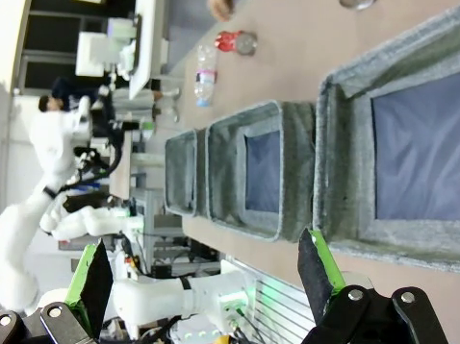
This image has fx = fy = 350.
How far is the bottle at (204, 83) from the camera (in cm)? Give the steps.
Real span: about 16.9 cm
Edges: (203, 106), (208, 46)
Span in the image = sqrt((208 - 203)^2 + (106 - 46)^2) = 60 px
Distance from the camera = focal length * real span / span in the image = 350 * 16.9 / 60 = 98.6 cm
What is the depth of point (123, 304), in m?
0.891
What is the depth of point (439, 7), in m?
0.311
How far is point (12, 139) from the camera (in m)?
5.644
